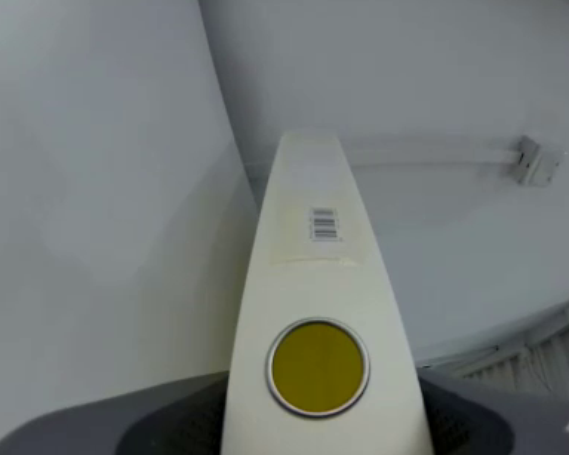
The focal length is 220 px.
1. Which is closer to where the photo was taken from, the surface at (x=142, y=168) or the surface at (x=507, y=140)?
The surface at (x=142, y=168) is closer.
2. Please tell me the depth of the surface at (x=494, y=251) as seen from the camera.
It's roughly 0.425 m from the lens.
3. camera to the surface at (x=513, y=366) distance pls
About 1.183 m.
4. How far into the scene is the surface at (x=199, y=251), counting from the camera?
That's 0.179 m.
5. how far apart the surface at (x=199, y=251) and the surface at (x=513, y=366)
I'd say 2.759 m.
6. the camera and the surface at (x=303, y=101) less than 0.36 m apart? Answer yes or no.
Yes
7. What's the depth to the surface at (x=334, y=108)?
Maybe 0.274 m.
